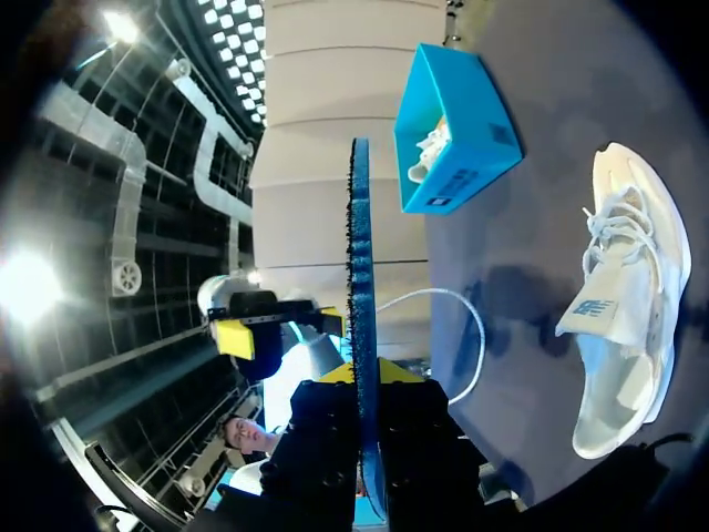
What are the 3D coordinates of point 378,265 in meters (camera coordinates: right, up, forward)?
(0.063, 0.058, 1.886)

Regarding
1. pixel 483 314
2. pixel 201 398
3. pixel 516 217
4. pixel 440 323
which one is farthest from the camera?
pixel 201 398

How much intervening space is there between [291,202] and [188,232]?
3645 mm

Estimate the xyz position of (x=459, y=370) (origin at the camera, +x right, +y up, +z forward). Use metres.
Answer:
(0.261, -0.288, 0.610)

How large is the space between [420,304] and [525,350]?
1.683 meters

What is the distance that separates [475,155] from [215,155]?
5587 millimetres

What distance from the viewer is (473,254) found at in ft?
1.718

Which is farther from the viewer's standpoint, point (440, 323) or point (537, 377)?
point (440, 323)

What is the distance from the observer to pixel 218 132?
3702 millimetres

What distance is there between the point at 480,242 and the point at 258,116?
6.093 m

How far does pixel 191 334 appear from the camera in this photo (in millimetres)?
3689

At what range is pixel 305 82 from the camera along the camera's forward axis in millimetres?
1576

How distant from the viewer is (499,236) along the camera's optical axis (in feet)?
1.354

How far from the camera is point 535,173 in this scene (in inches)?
10.93

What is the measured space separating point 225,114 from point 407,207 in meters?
5.912

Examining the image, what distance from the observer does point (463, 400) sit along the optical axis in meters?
0.557

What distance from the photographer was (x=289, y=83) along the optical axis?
61.27 inches

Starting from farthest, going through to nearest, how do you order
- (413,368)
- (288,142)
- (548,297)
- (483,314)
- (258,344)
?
(413,368) → (288,142) → (483,314) → (548,297) → (258,344)

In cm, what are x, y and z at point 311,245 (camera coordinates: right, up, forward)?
(-47.0, 21.7, 182.7)

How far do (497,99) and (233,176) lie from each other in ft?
19.429

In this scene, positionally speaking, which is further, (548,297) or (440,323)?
(440,323)

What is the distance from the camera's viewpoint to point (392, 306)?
6.388 feet

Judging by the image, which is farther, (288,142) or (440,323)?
(288,142)
